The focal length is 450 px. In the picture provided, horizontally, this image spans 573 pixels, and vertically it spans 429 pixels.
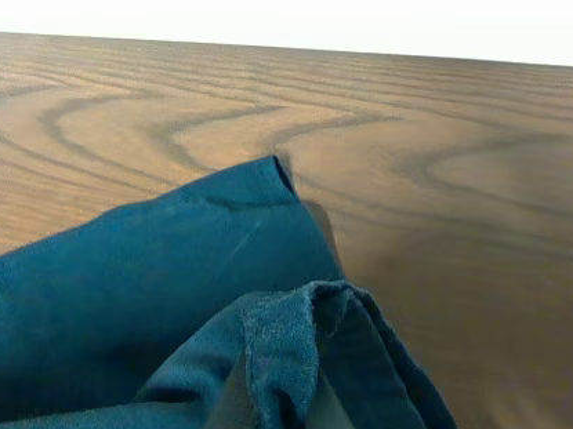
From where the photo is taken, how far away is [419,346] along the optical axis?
263 mm

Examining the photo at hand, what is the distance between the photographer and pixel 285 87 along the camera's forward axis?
14.32 inches

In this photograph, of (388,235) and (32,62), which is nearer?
(388,235)

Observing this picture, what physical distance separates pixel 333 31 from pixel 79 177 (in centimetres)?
23.1

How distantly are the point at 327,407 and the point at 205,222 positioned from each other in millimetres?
255

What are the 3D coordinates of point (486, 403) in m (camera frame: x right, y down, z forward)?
(0.109, 0.103, 0.245)

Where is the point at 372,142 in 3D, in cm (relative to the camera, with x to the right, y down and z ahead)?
(6.2, -5.2, 32.9)

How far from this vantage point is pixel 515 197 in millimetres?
295

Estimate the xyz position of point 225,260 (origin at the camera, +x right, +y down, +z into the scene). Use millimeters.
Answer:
(-41, 30, 299)

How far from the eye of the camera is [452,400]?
24.8 cm

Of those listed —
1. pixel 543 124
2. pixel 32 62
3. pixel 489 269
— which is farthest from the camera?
pixel 32 62

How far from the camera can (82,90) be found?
39.8 cm

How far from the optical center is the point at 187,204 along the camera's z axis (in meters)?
0.323

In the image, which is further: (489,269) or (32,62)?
(32,62)

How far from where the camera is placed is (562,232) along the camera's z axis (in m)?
0.281

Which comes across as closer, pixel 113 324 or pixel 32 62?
pixel 113 324

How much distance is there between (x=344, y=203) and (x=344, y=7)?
5.63 inches

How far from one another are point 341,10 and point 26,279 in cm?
30.0

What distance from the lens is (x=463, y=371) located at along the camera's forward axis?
0.831 feet

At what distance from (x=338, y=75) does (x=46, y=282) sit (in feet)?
0.888

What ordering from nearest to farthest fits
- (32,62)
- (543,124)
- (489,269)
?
(489,269)
(543,124)
(32,62)

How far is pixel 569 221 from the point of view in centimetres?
28.3

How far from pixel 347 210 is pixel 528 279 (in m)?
0.117
